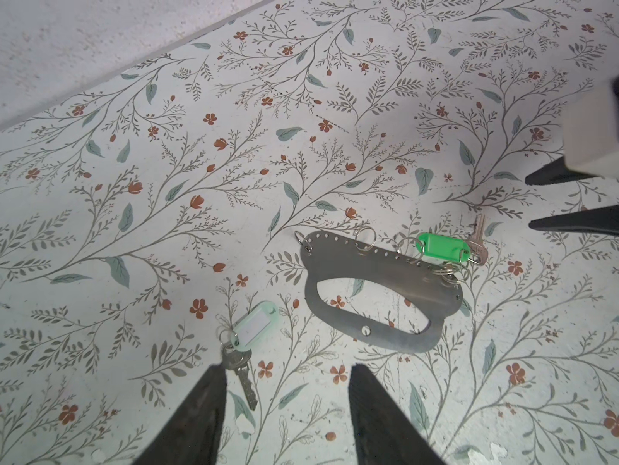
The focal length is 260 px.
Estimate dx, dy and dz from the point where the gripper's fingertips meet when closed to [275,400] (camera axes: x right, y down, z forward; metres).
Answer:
(-0.020, 0.080, 0.120)

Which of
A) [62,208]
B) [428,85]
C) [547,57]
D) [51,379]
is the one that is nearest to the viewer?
[51,379]

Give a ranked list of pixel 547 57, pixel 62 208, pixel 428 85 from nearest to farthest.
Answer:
pixel 62 208 < pixel 428 85 < pixel 547 57

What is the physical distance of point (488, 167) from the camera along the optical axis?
305 mm

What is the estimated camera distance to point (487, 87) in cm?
34.7

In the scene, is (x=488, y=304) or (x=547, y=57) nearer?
(x=488, y=304)

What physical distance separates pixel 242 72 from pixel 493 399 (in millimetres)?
421

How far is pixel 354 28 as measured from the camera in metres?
0.38

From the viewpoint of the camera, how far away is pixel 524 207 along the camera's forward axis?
11.38 inches

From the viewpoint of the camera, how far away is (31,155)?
282mm

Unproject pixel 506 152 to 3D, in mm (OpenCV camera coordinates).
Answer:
(220, -85, 313)

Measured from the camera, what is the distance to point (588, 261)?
0.27m

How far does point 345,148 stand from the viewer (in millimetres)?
306

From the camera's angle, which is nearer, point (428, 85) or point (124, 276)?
point (124, 276)

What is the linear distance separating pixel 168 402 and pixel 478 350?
266 millimetres

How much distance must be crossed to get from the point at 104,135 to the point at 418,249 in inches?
14.96

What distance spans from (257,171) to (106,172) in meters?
0.17

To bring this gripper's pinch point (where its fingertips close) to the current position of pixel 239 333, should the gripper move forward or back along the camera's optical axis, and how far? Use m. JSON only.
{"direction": "forward", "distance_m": 0.131}

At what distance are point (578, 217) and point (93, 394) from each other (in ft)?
1.26

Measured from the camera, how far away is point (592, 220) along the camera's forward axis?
0.594 ft

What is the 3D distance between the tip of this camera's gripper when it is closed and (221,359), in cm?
15.3

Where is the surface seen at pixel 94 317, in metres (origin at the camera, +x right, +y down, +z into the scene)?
(-0.201, 0.074, 0.227)

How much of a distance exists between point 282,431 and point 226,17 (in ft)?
1.66

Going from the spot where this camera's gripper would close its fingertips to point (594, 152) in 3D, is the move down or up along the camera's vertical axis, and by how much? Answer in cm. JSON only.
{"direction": "up", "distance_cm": 8.0}

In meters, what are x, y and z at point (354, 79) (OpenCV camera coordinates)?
(0.057, -0.187, 0.344)

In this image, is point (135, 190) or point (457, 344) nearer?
point (457, 344)

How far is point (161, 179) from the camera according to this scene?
0.28 metres
